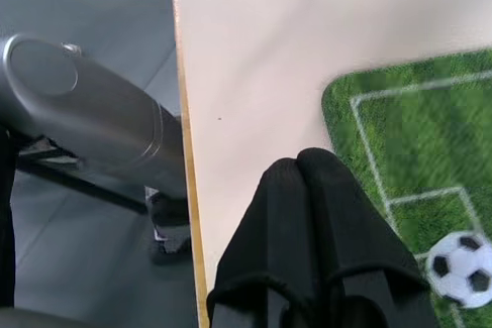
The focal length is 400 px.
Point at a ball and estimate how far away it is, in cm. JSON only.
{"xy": [465, 269], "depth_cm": 12.9}
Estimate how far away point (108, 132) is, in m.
0.399
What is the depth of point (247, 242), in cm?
6.6
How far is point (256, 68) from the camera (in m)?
0.187
